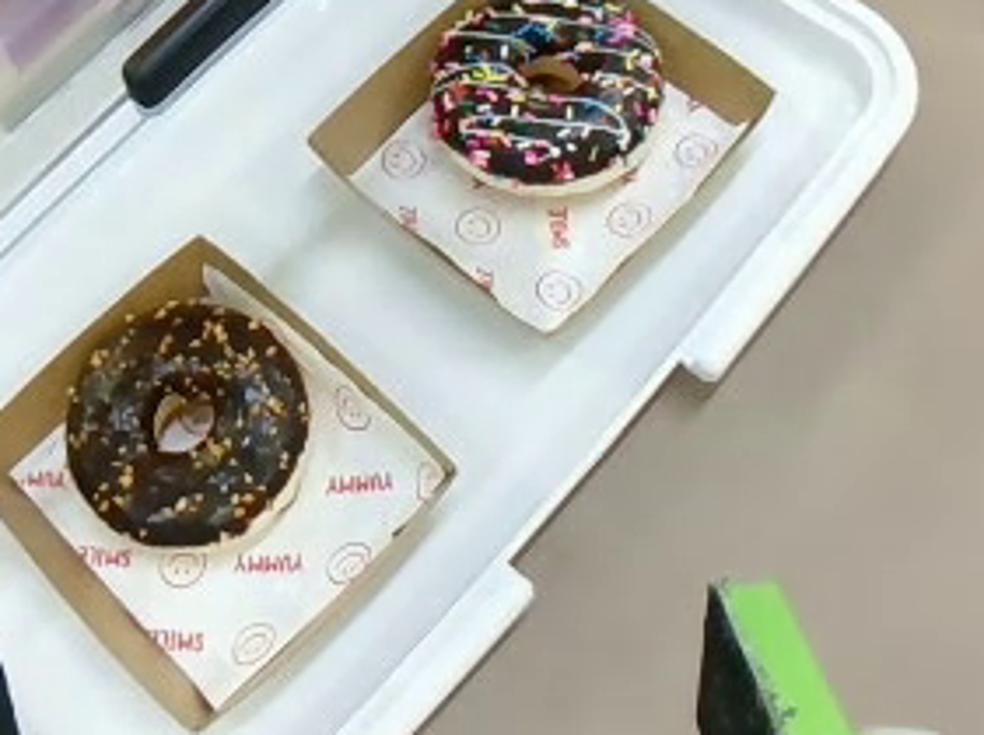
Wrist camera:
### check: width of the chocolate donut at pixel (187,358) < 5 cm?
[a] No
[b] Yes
a

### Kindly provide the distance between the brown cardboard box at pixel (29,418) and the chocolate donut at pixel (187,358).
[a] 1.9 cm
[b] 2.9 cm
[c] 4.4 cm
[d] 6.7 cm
d

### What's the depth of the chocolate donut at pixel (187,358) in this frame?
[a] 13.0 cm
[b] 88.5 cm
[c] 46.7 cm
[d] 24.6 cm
c

